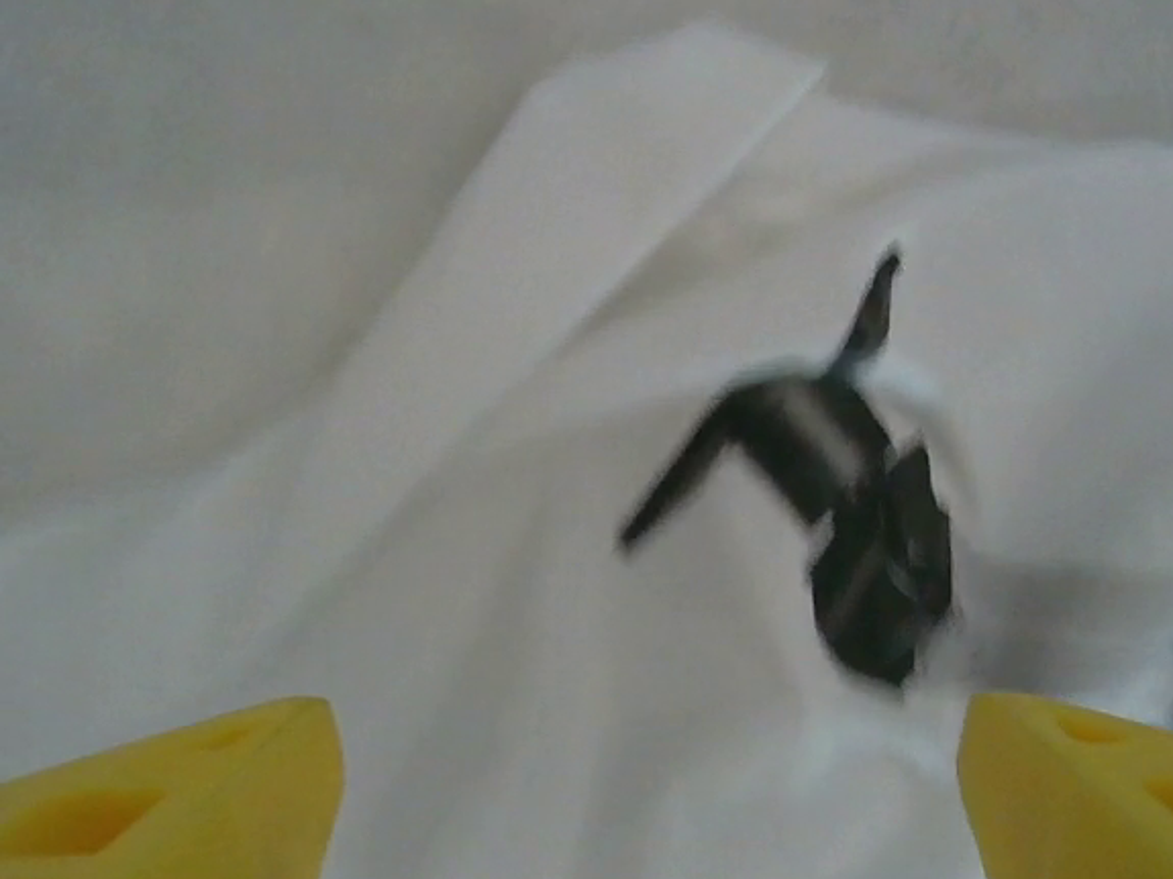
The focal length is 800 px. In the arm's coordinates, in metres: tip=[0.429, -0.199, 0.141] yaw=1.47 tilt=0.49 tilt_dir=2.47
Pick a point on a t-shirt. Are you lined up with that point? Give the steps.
T-shirt: pixel (511, 555)
Spot straight below the gripper: (517, 553)
Gap right in the picture ≈ -0.002 m
Gap up in the picture ≈ -0.001 m
Picture right, in the arm's axes = (cos(yaw), sin(yaw)) = (cos(1.47), sin(1.47)) = (0.101, 0.995)
Picture up, in the arm's axes = (-sin(yaw), cos(yaw)) = (-0.995, 0.101)
Move = gap right * picture right + gap up * picture up = -0.002 * (0.101, 0.995) + (-0.001) * (-0.995, 0.101) = (0.001, -0.002) m
Target = tip + move = (0.429, -0.199) + (0.001, -0.002) = (0.430, -0.201) m
Length of the move = sqrt(0.001^2 + (-0.002)^2) = 0.002 m
Lined up (within 0.02 m)? 0.002 < 0.02, so yes
